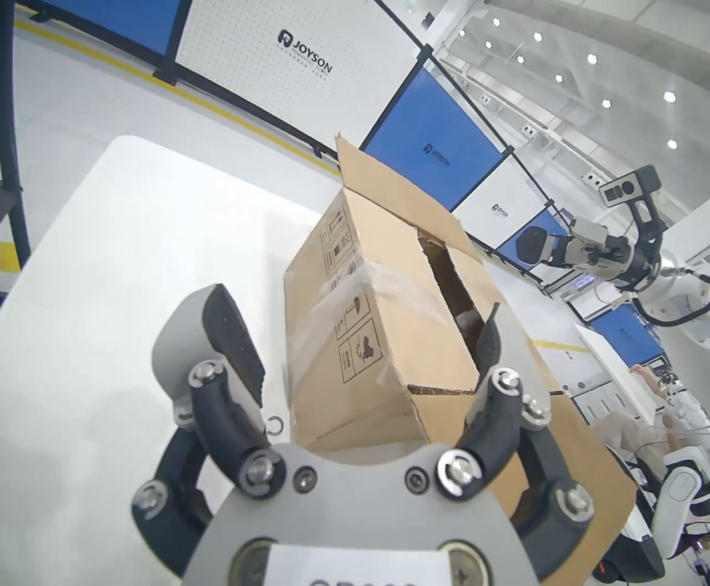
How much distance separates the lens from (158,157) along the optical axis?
38.2cm

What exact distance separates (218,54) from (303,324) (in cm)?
226.6

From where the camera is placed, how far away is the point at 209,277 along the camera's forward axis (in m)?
0.318

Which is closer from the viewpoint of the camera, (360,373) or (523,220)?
(360,373)

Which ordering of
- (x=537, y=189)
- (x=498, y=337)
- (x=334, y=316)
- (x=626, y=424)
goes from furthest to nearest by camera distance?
(x=537, y=189)
(x=626, y=424)
(x=334, y=316)
(x=498, y=337)

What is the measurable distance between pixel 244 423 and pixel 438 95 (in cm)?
280.9

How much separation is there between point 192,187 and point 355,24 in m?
2.119

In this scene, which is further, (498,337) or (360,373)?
(360,373)

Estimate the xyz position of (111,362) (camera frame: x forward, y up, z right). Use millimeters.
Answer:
(213, -57, -201)

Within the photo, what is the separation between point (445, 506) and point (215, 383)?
0.064 meters

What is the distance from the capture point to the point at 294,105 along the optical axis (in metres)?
2.003

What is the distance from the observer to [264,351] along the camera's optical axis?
1.000ft

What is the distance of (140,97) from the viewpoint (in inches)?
55.41

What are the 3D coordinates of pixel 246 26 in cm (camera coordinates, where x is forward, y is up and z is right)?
(157.7, 168.2, -68.9)

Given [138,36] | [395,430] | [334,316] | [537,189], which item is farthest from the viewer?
[537,189]

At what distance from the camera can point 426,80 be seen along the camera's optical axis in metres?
2.059

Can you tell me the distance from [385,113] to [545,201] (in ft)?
8.993

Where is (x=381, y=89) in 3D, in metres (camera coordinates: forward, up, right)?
(2.047, 1.612, 0.209)

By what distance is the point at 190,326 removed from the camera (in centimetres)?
8.0

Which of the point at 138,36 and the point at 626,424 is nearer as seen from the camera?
the point at 138,36

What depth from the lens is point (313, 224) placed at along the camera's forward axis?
1.706 ft

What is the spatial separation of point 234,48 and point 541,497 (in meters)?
2.440

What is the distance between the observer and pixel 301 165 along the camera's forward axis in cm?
209.6
